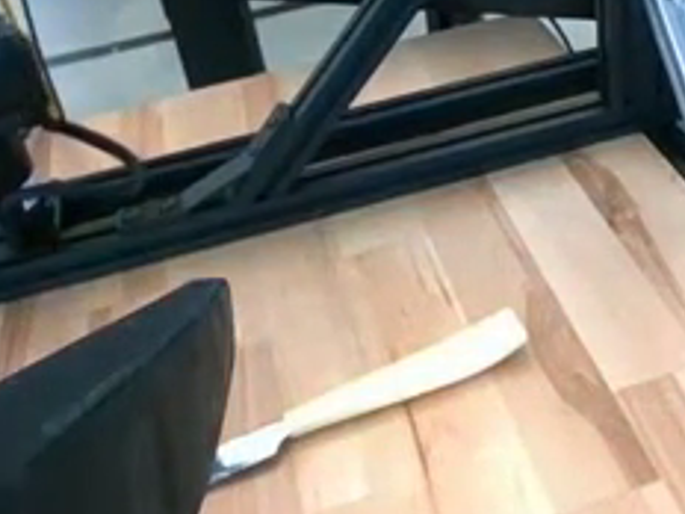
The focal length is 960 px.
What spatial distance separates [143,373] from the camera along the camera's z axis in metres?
0.086

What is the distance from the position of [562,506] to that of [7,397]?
310 mm

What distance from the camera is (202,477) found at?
0.340ft

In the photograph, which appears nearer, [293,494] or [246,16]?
[293,494]

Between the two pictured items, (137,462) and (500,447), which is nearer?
(137,462)

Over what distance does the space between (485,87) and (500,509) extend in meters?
0.279

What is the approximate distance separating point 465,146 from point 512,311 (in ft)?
0.438

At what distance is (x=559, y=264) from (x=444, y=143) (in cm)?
11.0

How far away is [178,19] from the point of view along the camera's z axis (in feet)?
2.573

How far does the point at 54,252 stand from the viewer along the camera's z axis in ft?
1.696

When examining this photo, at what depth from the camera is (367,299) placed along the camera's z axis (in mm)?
469

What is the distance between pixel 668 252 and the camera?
45.1 cm

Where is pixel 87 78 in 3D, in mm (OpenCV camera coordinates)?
(-651, -466, 2522)

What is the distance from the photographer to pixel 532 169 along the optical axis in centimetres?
52.4

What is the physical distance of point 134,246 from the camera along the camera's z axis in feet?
1.699

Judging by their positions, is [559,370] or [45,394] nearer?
[45,394]

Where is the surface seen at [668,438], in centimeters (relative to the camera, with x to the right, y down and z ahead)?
(12.9, 7.1, 37.2)

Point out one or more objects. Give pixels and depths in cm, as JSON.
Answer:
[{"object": "pale-handled knife", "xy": [373, 391], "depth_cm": 41.5}]
